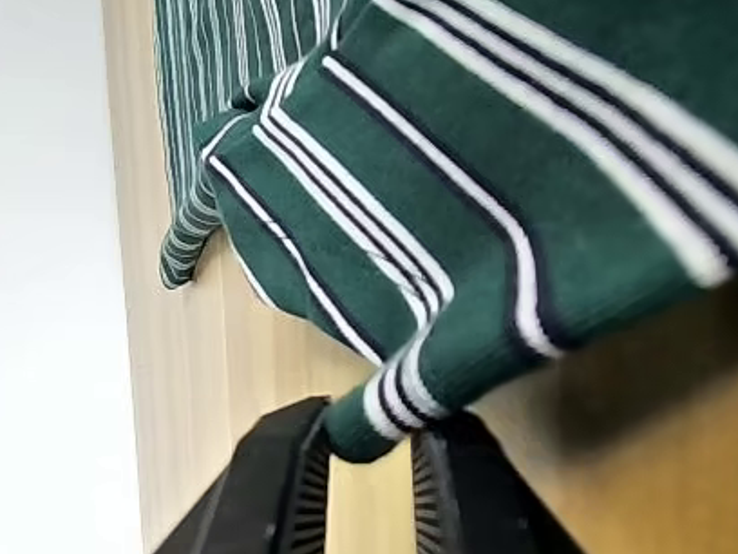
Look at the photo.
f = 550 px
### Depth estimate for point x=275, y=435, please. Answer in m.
Approximately 0.077 m.

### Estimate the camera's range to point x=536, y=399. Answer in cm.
About 10.0 cm.

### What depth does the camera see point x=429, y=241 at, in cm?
Maybe 9.8 cm.

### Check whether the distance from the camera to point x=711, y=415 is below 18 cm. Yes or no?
yes

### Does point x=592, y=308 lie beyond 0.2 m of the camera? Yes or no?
no

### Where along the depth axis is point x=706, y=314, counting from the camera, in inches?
3.1 in from the camera.

